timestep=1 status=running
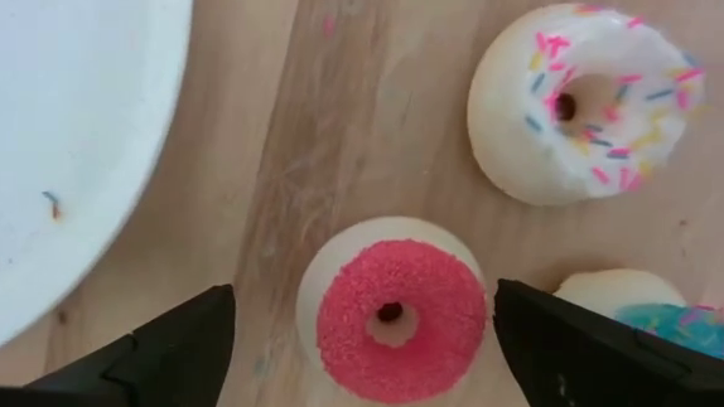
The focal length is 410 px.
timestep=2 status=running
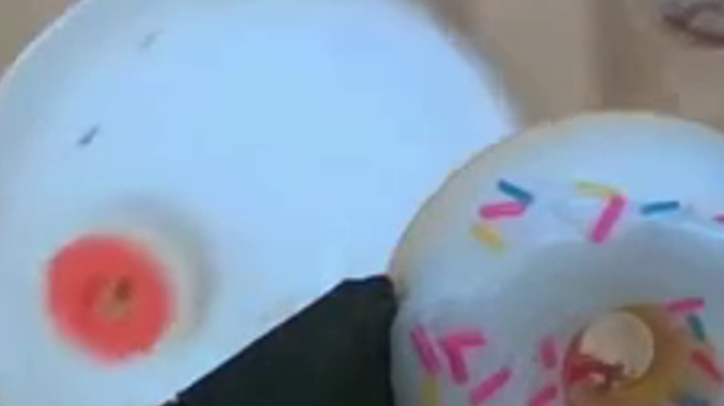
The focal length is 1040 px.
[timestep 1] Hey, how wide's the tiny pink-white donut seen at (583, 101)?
50 mm
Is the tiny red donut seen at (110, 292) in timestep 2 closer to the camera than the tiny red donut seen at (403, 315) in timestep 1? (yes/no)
no
